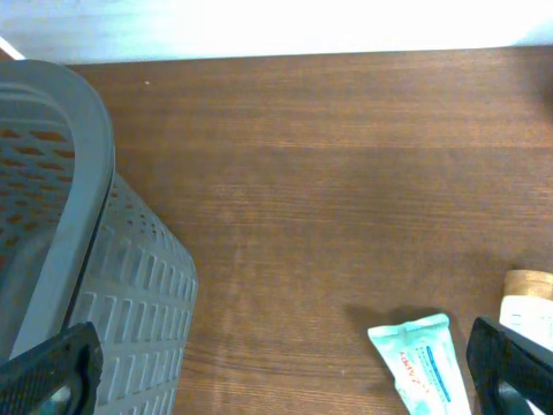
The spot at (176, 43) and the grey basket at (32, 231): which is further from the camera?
the spot at (176, 43)
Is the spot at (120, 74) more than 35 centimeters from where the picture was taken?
yep
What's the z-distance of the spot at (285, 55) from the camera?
54.3 centimeters
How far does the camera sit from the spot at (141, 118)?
55.0 centimeters
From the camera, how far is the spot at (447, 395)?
34.0 centimeters
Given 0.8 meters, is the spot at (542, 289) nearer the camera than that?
yep
